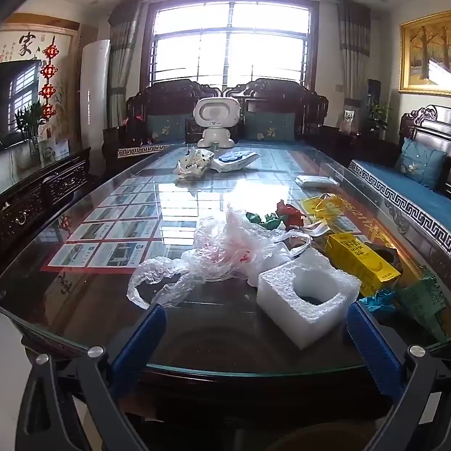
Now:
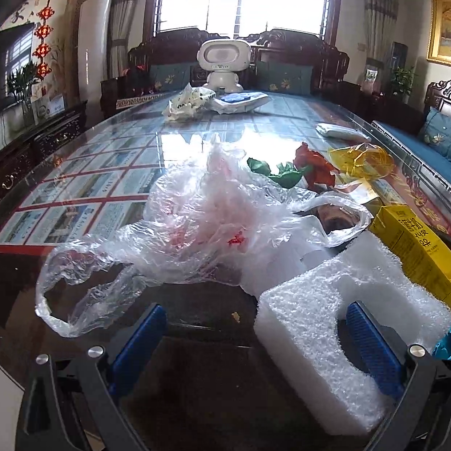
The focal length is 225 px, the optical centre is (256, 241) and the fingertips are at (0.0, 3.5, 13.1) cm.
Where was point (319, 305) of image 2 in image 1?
[284, 277]
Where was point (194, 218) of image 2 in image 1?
[221, 248]
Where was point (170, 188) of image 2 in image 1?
[206, 232]
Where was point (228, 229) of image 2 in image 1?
[240, 252]
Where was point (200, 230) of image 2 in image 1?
[226, 253]
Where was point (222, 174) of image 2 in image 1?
[234, 225]
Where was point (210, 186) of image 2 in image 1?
[228, 231]
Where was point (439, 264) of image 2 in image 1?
[366, 263]
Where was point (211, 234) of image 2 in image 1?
[231, 255]
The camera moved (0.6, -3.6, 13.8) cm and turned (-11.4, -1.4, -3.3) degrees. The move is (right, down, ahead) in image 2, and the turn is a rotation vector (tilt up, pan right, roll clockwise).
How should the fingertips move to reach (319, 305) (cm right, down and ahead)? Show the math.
Same point in image 1: (284, 277)
Lens distortion: small
With the camera's turn undone = (284, 277) rotated by (11.4, 1.4, 3.3) degrees = (288, 234)
Shift in y = 234 - 305 = -71 px
Pixels from centre = 234 - 241 = -7 px
Depth = (focal length * move down - pixels from centre * move ahead) / shift = (225 * (-3.6) - (-7) * 13.8) / (-71) = (-810 - (-96.6)) / (-71) = -713.4 / (-71) = 10.0 cm
Right of the camera ≈ 2.9 cm
Down from the camera ≈ 3.0 cm
Offset = (right, down, depth) - fingertips = (2.9, 3.0, 10.0) - (0.0, 3.5, 13.1) = (2.9, -0.5, -3.1) cm
Between the fingers? maybe
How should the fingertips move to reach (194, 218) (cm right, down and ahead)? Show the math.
Same point in image 1: (221, 248)
Lens distortion: too large to triangulate
Estimated depth ≈ 14.8 cm
Right of the camera ≈ -4.3 cm
Down from the camera ≈ -1.6 cm
Offset = (right, down, depth) - fingertips = (-4.3, -1.6, 14.8) - (0.0, 3.5, 13.1) = (-4.3, -5.1, 1.7) cm
Between the fingers? no
